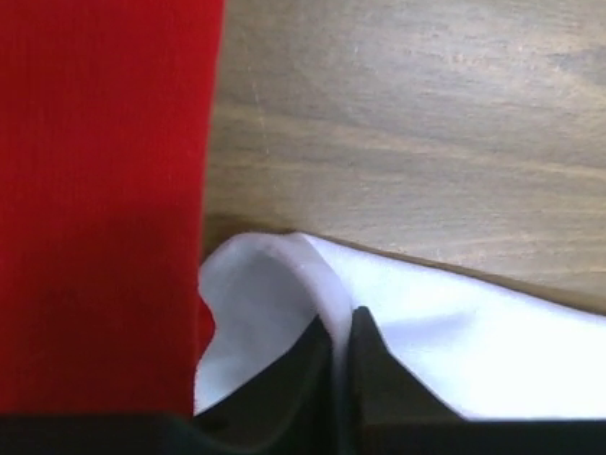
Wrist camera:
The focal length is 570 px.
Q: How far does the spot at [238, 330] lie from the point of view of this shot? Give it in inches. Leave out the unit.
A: 6
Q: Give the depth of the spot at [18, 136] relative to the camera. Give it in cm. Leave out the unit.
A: 12
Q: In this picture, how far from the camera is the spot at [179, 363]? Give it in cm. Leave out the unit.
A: 13
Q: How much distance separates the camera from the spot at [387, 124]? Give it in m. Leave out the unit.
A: 0.14
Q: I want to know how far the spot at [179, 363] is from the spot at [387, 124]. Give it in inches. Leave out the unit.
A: 3
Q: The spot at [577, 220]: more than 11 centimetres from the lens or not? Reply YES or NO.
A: YES.
